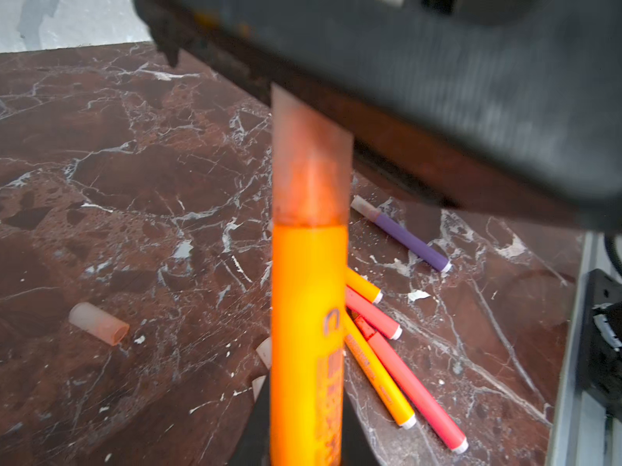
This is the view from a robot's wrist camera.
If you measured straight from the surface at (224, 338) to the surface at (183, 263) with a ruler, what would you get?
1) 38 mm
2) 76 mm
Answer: 2
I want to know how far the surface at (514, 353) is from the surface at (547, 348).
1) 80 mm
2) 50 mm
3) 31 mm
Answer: 2
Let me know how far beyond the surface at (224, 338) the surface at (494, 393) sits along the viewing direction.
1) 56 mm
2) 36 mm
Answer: 2
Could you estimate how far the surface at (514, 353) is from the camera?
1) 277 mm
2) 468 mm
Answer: 1
